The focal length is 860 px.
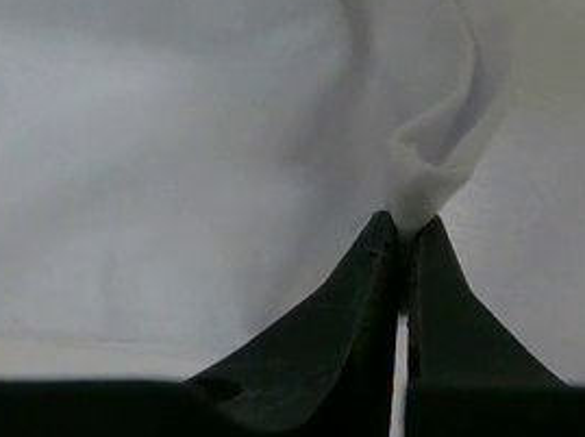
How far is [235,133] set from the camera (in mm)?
195

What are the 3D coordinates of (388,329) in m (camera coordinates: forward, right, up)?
(0.100, 0.011, -0.013)

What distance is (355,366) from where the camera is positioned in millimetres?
84

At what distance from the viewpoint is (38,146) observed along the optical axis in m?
0.19

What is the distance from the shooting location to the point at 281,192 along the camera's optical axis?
20.4cm

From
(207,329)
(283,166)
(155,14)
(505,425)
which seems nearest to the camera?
(505,425)

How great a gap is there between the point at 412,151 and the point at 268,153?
33mm

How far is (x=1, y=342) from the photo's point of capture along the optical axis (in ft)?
0.71

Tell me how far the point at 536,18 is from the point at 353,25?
4.2 centimetres

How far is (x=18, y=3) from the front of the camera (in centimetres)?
17.3

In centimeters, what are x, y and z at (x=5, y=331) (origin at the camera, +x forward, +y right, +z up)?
(21.5, -6.5, -2.5)

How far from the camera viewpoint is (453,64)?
190 mm

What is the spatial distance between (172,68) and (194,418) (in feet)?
0.50

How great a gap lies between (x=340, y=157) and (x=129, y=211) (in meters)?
0.05

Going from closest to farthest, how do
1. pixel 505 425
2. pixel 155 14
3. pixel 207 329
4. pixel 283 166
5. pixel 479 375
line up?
pixel 505 425 < pixel 479 375 < pixel 155 14 < pixel 283 166 < pixel 207 329

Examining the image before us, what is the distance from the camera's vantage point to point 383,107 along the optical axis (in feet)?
0.64

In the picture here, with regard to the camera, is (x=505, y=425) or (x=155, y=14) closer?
(x=505, y=425)

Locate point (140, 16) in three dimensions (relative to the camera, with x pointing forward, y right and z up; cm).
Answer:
(17.7, -3.0, 4.1)

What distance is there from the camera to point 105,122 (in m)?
0.19

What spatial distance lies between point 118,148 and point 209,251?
0.03 metres

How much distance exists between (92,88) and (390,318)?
0.10 m

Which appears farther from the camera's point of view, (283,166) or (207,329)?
(207,329)
